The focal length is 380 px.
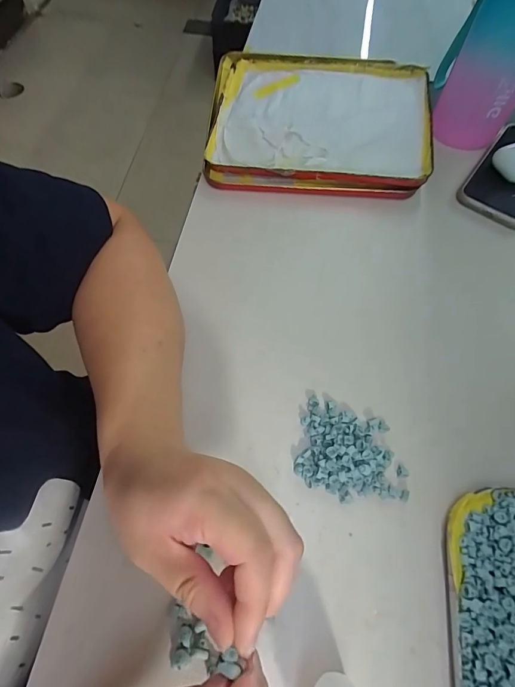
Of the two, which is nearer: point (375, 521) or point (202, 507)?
point (202, 507)

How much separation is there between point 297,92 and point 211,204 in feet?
0.64

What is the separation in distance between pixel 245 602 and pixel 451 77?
22.10 inches

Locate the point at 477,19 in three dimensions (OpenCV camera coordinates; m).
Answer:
(0.224, -0.329, 0.389)

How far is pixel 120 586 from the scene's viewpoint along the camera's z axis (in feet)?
0.87

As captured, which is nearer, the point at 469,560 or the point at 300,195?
the point at 469,560

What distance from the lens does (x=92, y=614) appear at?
25.8 centimetres

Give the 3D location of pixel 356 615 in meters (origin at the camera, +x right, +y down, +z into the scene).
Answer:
(0.067, 0.182, 0.257)

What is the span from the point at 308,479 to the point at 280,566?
0.383 feet

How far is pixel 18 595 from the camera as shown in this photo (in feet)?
0.77

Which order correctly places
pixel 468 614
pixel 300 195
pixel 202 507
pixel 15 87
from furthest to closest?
1. pixel 15 87
2. pixel 300 195
3. pixel 468 614
4. pixel 202 507

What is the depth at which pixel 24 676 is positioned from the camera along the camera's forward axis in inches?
9.63

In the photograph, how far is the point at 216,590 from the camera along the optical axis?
0.17 meters

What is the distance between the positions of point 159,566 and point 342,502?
15.0cm

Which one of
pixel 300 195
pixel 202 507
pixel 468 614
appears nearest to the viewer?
pixel 202 507

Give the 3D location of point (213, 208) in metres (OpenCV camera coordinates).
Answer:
(-0.049, -0.150, 0.425)

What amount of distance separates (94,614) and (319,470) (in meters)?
0.18

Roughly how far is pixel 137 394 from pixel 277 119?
1.277ft

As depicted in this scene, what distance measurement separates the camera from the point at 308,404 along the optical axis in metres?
0.32

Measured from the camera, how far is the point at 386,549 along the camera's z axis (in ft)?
0.89

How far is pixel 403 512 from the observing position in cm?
28.3

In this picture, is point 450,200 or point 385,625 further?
point 450,200

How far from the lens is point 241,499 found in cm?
18.2
